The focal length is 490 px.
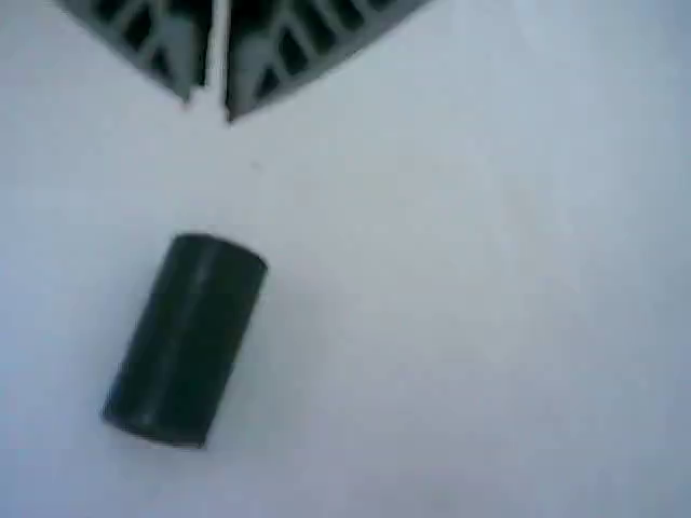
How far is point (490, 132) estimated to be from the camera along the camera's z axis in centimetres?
28.5

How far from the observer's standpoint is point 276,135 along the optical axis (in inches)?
9.76

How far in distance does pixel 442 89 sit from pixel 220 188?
0.441 feet

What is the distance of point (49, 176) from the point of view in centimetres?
21.8

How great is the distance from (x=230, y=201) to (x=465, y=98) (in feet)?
0.475

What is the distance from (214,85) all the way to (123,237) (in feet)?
0.278

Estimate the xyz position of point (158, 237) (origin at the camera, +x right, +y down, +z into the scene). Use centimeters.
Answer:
(-9.5, -1.0, 23.3)

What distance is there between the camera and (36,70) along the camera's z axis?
21.4cm

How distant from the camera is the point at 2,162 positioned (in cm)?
21.2

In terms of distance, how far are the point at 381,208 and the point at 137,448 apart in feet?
0.562

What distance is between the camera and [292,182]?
0.825ft

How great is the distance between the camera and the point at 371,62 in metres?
0.261

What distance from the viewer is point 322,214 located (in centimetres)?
25.7

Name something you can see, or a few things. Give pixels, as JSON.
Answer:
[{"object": "white paper", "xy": [486, 325]}]

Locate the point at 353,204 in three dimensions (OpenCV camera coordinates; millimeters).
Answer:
(-2, -30, 262)
